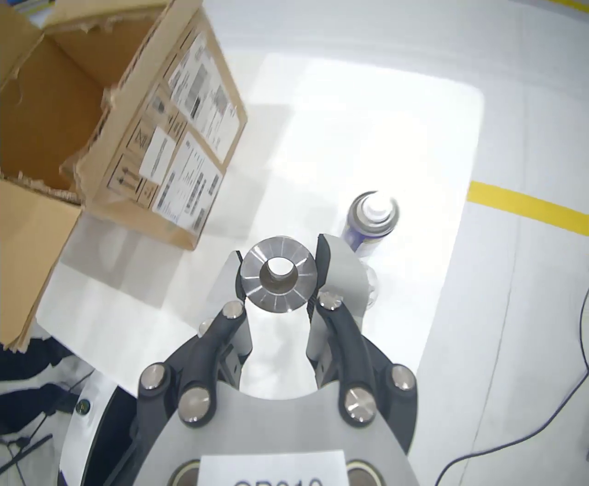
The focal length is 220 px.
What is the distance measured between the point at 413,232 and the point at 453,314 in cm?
73.4

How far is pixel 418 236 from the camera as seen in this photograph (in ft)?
0.892

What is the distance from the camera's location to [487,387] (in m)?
0.714

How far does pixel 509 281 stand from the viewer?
2.516 feet

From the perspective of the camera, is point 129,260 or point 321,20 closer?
point 129,260

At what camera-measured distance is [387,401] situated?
64 millimetres

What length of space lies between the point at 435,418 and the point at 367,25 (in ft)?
6.360

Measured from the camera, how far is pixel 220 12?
1425mm

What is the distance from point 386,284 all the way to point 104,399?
784 mm

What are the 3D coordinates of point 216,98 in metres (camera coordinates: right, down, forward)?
(-0.087, -0.188, 0.270)

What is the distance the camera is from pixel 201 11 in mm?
202

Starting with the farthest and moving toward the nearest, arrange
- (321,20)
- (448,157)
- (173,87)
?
(321,20) → (448,157) → (173,87)

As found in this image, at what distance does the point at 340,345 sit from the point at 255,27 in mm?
1930

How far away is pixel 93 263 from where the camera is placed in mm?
358

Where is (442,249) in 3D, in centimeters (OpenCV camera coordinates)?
(19.5, 0.3, 26.4)

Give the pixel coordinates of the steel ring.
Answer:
[296,286]

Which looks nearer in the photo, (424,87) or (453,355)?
(424,87)

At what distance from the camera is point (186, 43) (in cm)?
20.2
